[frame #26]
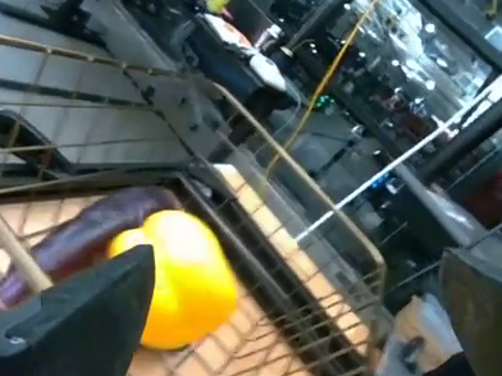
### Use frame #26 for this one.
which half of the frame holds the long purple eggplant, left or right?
left

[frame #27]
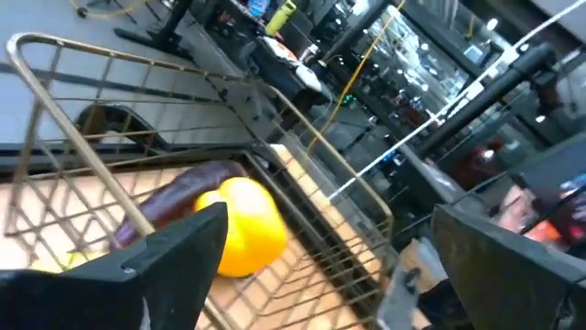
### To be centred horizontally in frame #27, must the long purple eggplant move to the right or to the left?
right

